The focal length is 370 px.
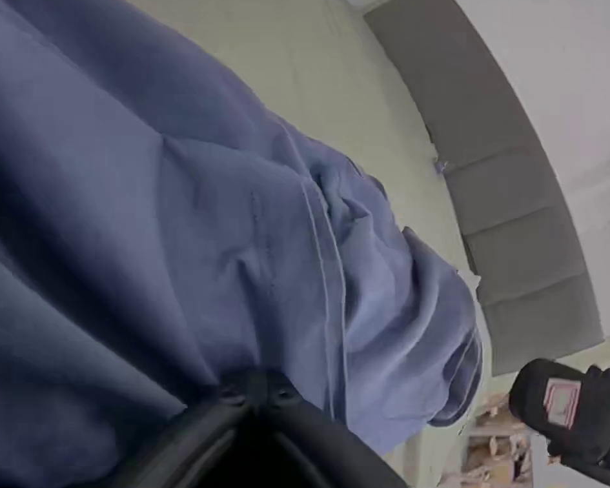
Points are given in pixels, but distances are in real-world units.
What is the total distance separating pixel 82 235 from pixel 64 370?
3.4 centimetres

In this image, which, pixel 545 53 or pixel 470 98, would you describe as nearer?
pixel 470 98

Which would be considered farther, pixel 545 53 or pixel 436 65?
pixel 545 53

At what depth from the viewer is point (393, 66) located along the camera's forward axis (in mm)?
939

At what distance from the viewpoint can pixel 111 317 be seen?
0.280 feet

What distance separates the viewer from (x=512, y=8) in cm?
117.5

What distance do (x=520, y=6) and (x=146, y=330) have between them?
5.795 feet

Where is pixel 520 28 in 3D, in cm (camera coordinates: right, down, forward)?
(100.8, -94.0, 129.1)

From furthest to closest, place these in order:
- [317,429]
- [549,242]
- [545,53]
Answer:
[545,53], [549,242], [317,429]

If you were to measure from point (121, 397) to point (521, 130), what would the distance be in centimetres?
95.3

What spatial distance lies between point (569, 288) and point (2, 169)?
2.986 ft

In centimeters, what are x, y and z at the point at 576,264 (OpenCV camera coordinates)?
(60.8, 5.4, 68.1)

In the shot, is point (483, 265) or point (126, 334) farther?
point (483, 265)

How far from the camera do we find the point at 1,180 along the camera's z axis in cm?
6.9

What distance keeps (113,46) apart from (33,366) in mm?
104

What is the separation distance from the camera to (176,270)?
0.336ft

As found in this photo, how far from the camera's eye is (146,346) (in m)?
0.09

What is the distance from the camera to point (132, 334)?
88 millimetres

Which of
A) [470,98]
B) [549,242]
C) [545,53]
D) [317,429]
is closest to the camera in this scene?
[317,429]

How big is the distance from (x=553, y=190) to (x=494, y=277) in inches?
9.74

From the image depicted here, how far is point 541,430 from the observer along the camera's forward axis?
13.5 cm

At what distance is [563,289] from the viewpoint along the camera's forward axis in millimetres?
687

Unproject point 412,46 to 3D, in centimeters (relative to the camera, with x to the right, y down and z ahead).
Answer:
(32.2, -55.9, 92.9)
